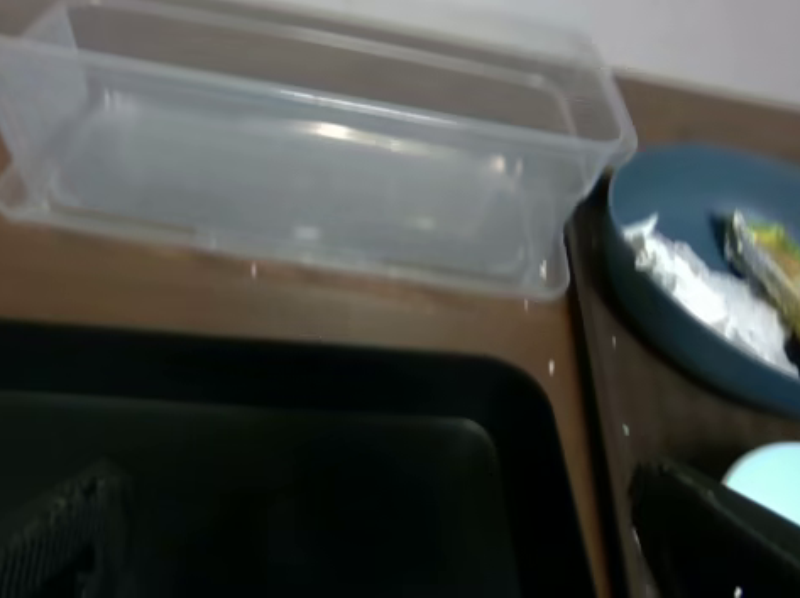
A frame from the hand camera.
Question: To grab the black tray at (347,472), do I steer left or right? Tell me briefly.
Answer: Left, no doubt.

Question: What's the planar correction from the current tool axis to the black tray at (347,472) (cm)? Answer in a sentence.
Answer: Go 1.3 centimetres left and 10.0 centimetres down.

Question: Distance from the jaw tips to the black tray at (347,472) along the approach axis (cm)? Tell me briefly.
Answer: About 10.8 centimetres along the axis.

